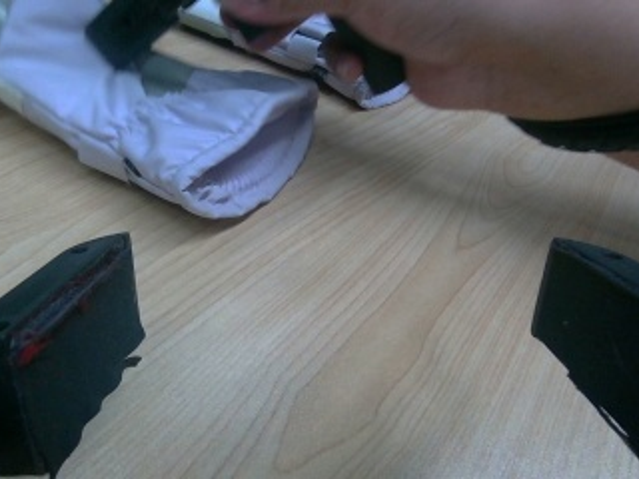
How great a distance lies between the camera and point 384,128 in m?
0.288

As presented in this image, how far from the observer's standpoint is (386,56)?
19.7 centimetres

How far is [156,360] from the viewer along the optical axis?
0.136m

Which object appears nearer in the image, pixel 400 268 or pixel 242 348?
pixel 242 348

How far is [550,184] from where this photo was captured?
10.43 inches

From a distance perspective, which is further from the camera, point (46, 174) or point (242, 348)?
point (46, 174)

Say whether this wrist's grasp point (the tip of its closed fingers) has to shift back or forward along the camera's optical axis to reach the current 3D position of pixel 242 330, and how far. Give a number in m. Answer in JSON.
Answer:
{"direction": "forward", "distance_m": 0.036}

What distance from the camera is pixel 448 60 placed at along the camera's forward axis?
17.5 cm

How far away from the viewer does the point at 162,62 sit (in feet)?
0.730

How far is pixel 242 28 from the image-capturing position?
0.650ft

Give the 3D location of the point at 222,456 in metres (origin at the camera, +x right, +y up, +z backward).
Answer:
(-0.027, -0.060, -0.117)

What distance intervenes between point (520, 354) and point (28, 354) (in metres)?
0.158

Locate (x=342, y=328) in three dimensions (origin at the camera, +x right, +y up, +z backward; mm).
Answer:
(8, -32, -158)

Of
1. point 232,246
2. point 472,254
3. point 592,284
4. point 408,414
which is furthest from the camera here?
point 472,254

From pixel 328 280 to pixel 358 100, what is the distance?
0.554ft

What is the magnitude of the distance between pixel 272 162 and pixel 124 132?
0.068 meters

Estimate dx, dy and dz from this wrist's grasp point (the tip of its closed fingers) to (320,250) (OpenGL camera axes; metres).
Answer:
(-0.003, 0.003, -0.075)

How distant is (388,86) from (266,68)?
157mm

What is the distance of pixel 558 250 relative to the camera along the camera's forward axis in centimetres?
8.6

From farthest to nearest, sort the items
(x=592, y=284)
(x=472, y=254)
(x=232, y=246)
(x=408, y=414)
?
(x=472, y=254) > (x=232, y=246) > (x=408, y=414) > (x=592, y=284)

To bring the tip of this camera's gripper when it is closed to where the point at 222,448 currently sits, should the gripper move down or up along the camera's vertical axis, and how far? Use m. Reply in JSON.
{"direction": "down", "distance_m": 0.051}

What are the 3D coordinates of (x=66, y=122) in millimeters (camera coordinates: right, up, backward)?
(-114, 53, -188)

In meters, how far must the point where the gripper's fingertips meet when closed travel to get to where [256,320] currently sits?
0.053

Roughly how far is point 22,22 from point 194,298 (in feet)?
0.546

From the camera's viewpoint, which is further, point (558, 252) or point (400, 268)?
point (400, 268)

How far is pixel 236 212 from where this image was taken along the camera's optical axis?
19.0cm

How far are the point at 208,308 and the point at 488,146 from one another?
22.0 cm
